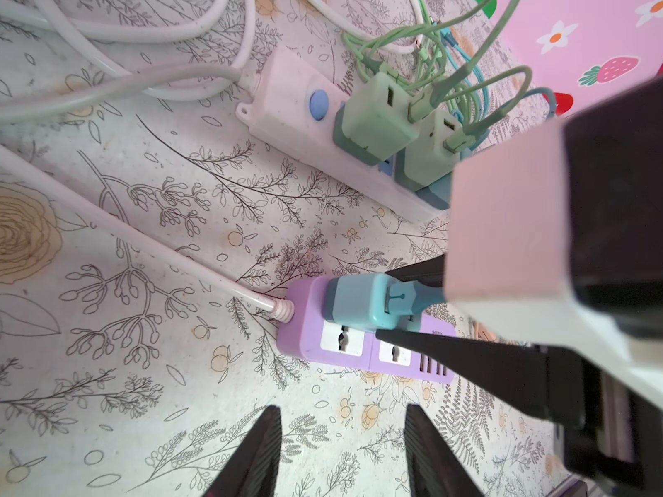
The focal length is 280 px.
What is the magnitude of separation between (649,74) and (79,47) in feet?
3.047

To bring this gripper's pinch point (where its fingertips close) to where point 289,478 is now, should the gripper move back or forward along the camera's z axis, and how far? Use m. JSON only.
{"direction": "back", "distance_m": 0.024}

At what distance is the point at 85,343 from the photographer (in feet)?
0.427

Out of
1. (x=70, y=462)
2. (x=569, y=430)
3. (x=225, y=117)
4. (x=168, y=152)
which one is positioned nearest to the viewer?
(x=569, y=430)

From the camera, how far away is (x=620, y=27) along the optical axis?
0.489 m

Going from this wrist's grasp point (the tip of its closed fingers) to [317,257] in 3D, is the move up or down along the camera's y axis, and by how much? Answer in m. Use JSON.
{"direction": "up", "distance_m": 0.047}

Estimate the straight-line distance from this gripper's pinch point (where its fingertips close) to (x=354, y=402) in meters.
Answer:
0.122

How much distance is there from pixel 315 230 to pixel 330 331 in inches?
2.85

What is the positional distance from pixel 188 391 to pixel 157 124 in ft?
0.446

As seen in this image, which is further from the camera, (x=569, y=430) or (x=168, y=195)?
(x=168, y=195)

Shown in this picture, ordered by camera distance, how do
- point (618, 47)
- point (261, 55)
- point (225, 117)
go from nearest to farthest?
1. point (225, 117)
2. point (261, 55)
3. point (618, 47)

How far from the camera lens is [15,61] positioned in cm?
13.3

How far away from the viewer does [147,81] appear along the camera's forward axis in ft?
0.504

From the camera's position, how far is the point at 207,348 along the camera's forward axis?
0.513ft

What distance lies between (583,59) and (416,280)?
2.392 ft

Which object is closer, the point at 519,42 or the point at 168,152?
the point at 168,152

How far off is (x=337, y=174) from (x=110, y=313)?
0.514ft

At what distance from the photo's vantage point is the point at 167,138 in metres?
0.162

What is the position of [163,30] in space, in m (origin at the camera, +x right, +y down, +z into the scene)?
(-0.093, -0.114, 0.165)

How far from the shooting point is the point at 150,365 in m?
0.142

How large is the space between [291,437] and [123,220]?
13.2 centimetres

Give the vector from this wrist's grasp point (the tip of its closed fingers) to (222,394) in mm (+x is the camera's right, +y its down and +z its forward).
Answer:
(-66, 23, 63)

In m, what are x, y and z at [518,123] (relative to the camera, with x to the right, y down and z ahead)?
(0.332, -0.206, 0.479)

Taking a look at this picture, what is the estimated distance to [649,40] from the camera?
505 millimetres

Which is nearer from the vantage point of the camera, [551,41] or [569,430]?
[569,430]

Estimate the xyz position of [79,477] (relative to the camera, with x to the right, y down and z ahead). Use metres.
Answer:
(-0.108, 0.092, 0.122)

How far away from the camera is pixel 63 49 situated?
0.469ft
